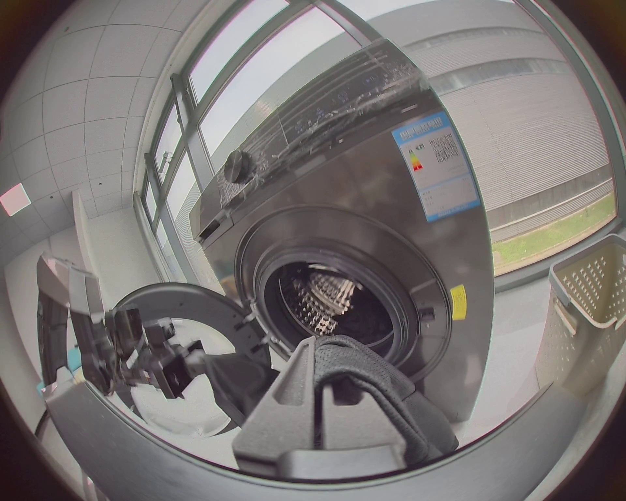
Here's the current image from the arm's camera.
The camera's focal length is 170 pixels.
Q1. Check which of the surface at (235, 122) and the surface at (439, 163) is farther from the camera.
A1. surface at (235, 122)

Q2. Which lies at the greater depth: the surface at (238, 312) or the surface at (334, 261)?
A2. surface at (238, 312)

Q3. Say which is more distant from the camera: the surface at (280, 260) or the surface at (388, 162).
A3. surface at (280, 260)

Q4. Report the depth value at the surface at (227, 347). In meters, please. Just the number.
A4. 0.348

